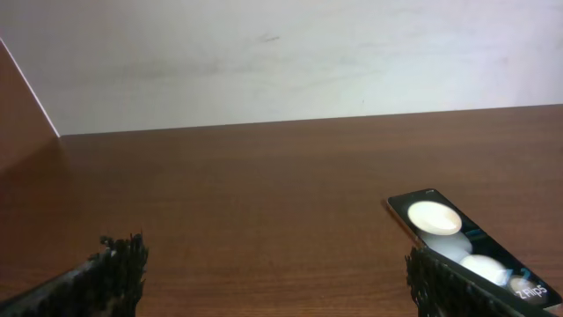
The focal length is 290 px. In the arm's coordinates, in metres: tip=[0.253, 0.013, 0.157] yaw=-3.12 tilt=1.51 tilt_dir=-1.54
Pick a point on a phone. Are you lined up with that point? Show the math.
Phone: at (442, 230)
Spot straight below the gripper: below the image
Gap right in the image ≈ 0.161 m
Gap up in the image ≈ 0.166 m
Image right, in the arm's axes = (cos(yaw), sin(yaw)) = (cos(-3.12), sin(-3.12)) = (-1.000, -0.022)
Image up, in the arm's axes = (-sin(yaw), cos(yaw)) = (0.022, -1.000)
Move = gap right · image right + gap up · image up = 0.161 · (-1.000, -0.022) + 0.166 · (0.022, -1.000) = (-0.157, -0.170) m
Target = tip + move = (0.253, 0.013) + (-0.157, -0.170) = (0.096, -0.157) m
Distance to move = √((-0.157)² + (-0.170)²) = 0.231 m
Lined up (within 0.02 m)? 0.231 ≥ 0.02, so no
